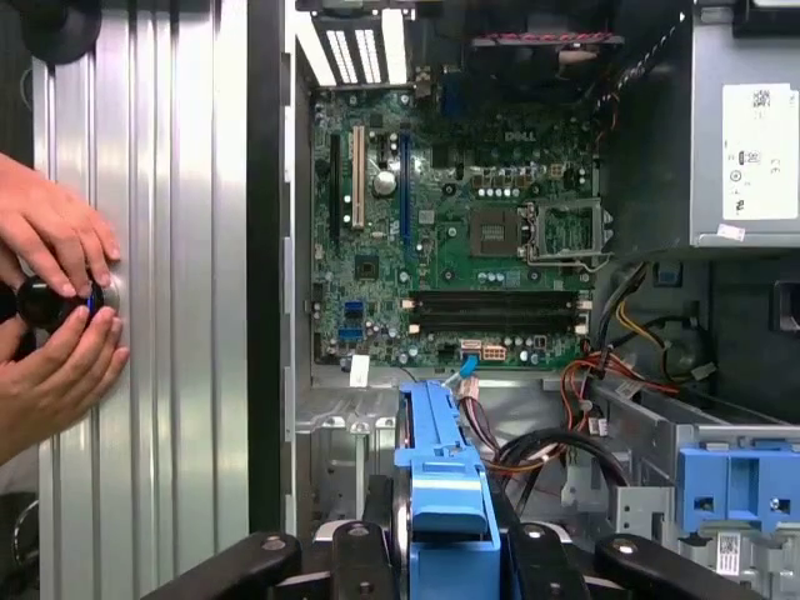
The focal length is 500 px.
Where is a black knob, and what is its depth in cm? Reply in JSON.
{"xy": [43, 309], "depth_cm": 42.0}
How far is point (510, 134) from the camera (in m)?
0.431
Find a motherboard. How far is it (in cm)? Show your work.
Position in the image: (463, 236)
Edges: (312, 226), (607, 232)
Span in pixels = √((607 − 312)² + (232 − 226)²) = 295 px
True span ≈ 25.2 cm
Distance = focal length × true span ÷ span in pixels = 500 × 25.2 ÷ 295 = 42.7 cm
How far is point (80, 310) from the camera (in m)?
0.432
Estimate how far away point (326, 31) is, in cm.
34.1
